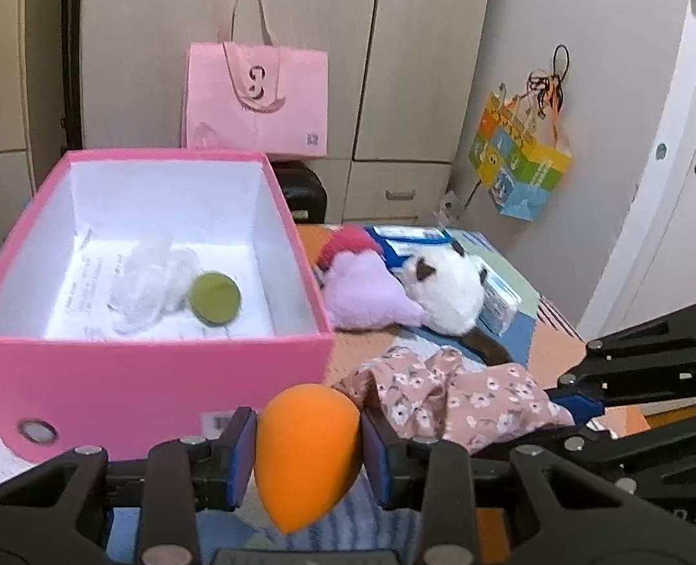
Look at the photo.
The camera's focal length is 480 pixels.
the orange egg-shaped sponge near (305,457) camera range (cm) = 13.4
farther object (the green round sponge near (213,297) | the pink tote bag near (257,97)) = pink tote bag
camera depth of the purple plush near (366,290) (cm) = 42.5
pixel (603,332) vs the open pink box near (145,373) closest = open pink box near (145,373)
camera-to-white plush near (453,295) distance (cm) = 42.7
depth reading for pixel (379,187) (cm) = 139.0
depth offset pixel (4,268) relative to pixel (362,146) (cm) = -104.0
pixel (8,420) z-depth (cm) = 21.6
